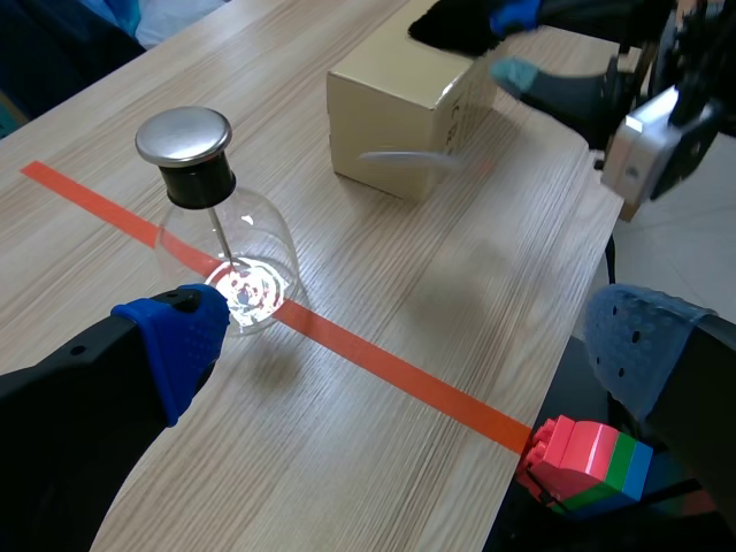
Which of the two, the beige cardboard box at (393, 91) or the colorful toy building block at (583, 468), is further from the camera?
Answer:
the beige cardboard box
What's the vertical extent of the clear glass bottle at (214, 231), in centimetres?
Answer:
15.5 cm
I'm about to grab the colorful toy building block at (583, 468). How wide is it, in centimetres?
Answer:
6.9 cm
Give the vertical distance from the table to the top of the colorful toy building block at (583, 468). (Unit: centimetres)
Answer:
4.9 cm
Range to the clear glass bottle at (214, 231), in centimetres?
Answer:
28.0 cm
